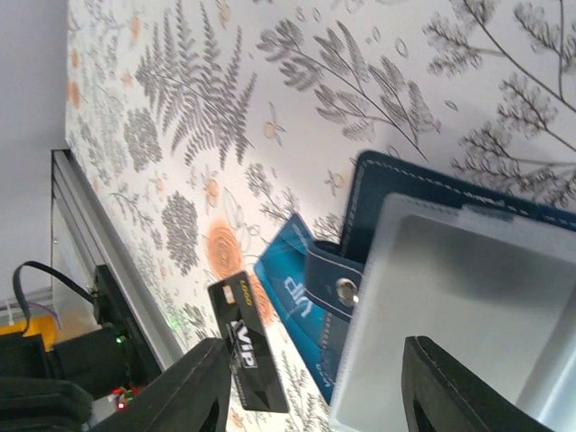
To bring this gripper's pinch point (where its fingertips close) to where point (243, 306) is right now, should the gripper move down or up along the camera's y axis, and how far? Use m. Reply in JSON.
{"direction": "down", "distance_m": 0.021}

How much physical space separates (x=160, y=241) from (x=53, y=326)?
47.6 cm

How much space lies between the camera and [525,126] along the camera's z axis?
11.0 centimetres

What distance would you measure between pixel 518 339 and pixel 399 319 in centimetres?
3.3

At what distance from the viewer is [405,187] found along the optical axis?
0.125m

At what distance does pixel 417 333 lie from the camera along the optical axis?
0.379 ft

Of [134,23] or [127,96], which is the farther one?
[127,96]

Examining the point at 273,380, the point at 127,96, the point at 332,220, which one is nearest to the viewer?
the point at 332,220

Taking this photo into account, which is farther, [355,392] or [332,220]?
[332,220]

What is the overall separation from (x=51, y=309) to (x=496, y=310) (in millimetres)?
751

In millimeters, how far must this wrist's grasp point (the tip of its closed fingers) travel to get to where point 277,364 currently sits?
138

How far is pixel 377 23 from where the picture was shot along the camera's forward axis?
0.469 ft

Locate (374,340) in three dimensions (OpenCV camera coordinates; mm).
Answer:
(28, 40, 121)

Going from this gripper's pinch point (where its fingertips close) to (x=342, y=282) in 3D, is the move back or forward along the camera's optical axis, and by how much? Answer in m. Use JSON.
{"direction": "forward", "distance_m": 0.036}

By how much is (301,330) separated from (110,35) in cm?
30.4

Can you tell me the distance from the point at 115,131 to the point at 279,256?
24.4 cm

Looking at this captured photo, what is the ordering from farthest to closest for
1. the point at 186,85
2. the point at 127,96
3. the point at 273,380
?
the point at 127,96 → the point at 186,85 → the point at 273,380

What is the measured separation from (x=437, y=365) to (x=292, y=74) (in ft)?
0.482

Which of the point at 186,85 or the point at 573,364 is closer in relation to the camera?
the point at 573,364

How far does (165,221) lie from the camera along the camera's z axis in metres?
0.311

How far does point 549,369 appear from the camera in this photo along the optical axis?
0.331ft

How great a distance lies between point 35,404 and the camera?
0.097 metres

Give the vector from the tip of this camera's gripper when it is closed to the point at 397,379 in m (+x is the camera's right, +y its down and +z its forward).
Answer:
(0.028, 0.019, 0.030)

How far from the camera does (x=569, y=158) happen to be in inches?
4.02

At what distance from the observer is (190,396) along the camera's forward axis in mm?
70

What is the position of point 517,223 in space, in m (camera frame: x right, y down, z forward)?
(0.061, 0.002, 0.098)

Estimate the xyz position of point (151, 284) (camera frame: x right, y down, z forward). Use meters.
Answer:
(-0.121, 0.062, 0.352)
